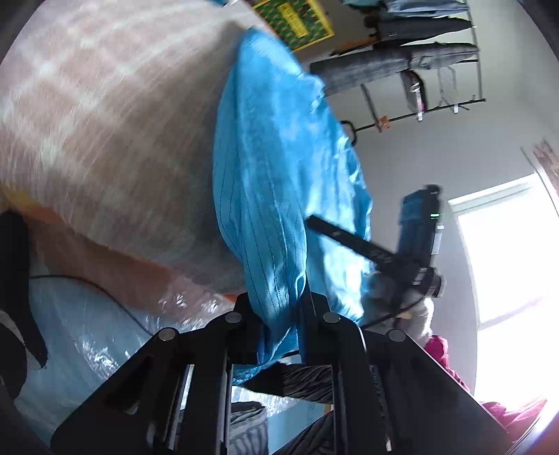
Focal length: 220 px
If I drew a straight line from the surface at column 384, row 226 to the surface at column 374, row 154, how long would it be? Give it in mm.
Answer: Around 659 mm, point to point.
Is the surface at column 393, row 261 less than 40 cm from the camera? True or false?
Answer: True
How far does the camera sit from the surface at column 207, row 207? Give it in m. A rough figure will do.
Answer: I'd say 0.16 m.
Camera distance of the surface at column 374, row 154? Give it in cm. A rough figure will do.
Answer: I'd estimate 163 cm.
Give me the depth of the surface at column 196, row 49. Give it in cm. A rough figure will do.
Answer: 17 cm from the camera.
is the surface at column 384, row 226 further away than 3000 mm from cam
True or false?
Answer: False
